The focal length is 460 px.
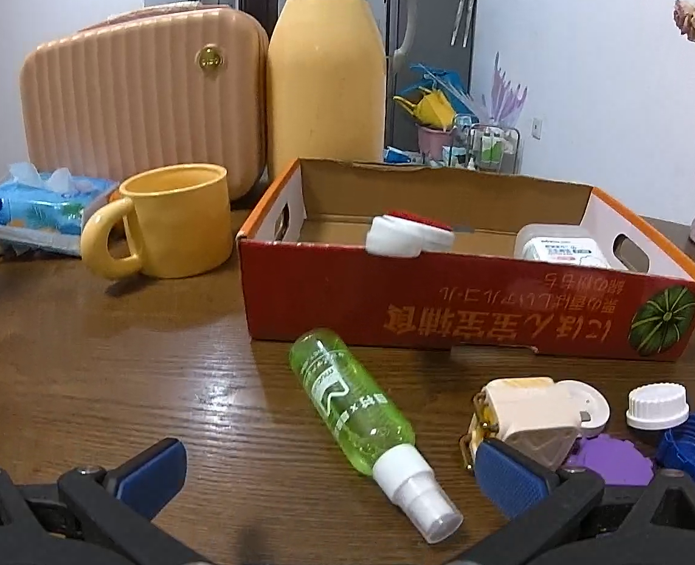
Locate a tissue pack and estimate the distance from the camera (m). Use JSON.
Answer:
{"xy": [41, 204], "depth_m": 0.370}

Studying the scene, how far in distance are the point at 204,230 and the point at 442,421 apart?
0.240 meters

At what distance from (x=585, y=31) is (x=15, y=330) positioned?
5.663 feet

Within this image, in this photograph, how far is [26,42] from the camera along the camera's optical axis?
2.081 m

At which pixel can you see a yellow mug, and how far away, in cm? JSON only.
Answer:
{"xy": [176, 223], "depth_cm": 33.9}

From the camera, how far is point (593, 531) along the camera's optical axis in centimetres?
7.7

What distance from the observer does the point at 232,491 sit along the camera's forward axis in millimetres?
184

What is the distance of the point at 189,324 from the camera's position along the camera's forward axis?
30.2 cm

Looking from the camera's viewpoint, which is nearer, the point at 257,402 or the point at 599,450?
the point at 599,450

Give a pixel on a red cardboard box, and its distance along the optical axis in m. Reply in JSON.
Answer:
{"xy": [455, 314], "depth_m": 0.267}

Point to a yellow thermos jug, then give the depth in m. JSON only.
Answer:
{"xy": [329, 59], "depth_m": 0.441}

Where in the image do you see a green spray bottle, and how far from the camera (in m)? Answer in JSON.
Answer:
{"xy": [350, 404], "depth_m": 0.198}

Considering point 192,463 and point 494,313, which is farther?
point 494,313

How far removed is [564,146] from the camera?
151.1 cm

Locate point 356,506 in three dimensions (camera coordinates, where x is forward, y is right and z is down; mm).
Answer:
(181, 4, 97)

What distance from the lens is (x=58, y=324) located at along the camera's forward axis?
29.7cm

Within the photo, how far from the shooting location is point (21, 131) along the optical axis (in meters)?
2.360

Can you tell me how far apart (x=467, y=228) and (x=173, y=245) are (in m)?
0.296

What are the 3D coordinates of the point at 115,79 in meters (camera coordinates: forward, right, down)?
(0.424, -0.253, -0.233)

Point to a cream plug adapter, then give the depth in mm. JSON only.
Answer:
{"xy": [528, 416], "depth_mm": 179}

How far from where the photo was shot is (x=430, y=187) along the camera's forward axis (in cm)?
45.7

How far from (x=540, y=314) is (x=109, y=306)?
12.25 inches

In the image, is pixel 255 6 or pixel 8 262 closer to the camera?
pixel 8 262
